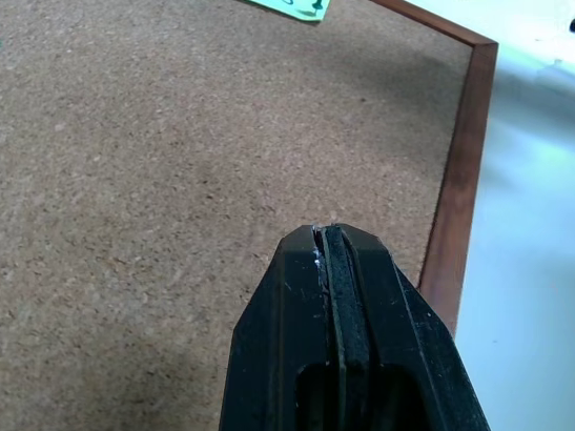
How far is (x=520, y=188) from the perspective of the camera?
233mm

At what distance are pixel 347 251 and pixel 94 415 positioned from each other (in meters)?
0.095

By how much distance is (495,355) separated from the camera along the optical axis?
174mm

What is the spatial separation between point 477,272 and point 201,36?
0.630ft

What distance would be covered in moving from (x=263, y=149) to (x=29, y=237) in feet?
0.333

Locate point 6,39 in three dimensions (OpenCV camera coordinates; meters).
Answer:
(-0.135, -0.085, 0.194)

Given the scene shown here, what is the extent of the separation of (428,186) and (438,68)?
0.110 meters

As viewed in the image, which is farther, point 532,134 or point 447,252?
point 532,134

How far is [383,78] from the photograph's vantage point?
9.89 inches

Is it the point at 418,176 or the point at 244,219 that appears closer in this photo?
the point at 244,219

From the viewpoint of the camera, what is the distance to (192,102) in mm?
201

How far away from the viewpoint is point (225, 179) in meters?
0.180

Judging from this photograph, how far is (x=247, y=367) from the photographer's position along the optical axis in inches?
2.42

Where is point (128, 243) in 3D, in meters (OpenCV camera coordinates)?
(-0.058, 0.010, 0.152)

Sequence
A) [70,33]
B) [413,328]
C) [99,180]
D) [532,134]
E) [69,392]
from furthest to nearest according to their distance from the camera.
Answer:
[532,134]
[70,33]
[99,180]
[69,392]
[413,328]

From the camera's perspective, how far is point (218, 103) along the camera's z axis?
205 mm

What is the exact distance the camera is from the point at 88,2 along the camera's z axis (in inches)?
8.82

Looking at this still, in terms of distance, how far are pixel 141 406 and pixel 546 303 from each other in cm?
18.0

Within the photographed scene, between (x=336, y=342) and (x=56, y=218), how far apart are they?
0.130 metres

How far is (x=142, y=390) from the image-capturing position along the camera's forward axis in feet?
0.417

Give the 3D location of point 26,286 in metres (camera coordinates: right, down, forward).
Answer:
(-0.086, 0.023, 0.135)

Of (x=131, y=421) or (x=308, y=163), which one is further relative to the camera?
(x=308, y=163)

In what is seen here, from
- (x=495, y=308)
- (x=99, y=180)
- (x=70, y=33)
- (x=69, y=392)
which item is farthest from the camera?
(x=70, y=33)
